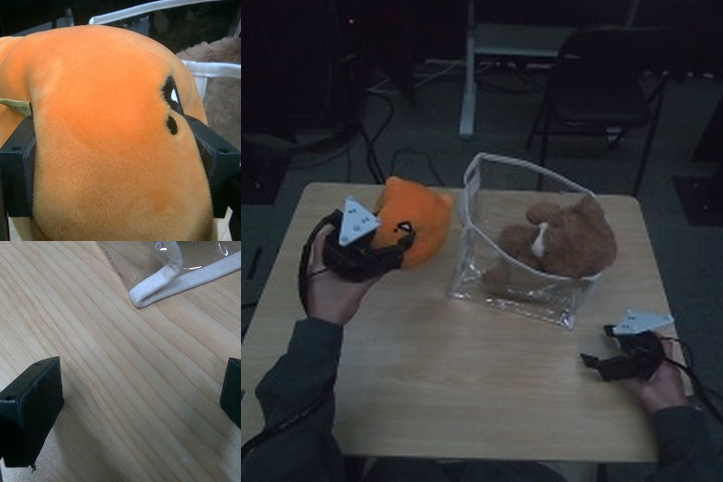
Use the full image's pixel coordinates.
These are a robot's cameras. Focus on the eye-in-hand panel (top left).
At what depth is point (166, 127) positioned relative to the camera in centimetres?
7.9

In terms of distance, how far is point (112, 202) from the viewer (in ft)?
0.223

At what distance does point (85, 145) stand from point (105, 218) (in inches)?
0.92

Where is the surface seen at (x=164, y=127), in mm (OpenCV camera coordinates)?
(14, 2, 79)

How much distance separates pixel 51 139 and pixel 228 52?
0.316m

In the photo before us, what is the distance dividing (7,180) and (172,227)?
2.03 inches

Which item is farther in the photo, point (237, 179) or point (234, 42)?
point (234, 42)

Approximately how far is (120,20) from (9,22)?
1.609 meters

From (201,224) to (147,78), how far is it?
0.168 feet

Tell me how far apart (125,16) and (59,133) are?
0.272 m

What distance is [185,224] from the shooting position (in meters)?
0.069

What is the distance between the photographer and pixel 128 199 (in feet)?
0.225

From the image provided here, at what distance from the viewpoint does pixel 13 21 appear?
157.8 cm

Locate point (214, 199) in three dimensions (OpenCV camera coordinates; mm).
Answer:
(32, 27, 83)

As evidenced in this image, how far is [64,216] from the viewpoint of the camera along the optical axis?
0.067m

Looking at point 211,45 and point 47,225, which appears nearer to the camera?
point 47,225

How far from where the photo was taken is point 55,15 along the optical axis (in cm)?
96.1

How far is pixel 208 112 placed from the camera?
0.318m

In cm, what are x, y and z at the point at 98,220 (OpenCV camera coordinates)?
(-0.6, 2.9, 6.6)

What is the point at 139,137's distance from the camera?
76 millimetres
